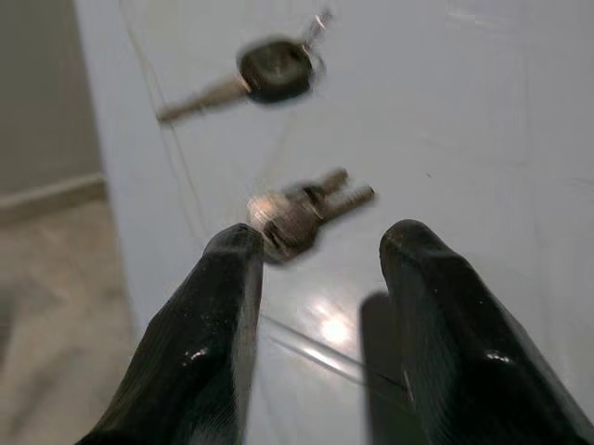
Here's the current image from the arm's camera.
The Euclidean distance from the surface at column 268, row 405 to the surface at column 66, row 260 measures 94.9 cm.
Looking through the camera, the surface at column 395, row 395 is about 10.4 cm away.
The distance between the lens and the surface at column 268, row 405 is 10.3 cm.
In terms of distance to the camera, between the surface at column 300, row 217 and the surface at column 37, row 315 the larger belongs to the surface at column 37, row 315.
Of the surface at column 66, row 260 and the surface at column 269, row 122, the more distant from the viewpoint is the surface at column 66, row 260.
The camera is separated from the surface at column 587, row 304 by 11.9 cm.
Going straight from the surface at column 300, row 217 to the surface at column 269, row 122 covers 5.6 cm.
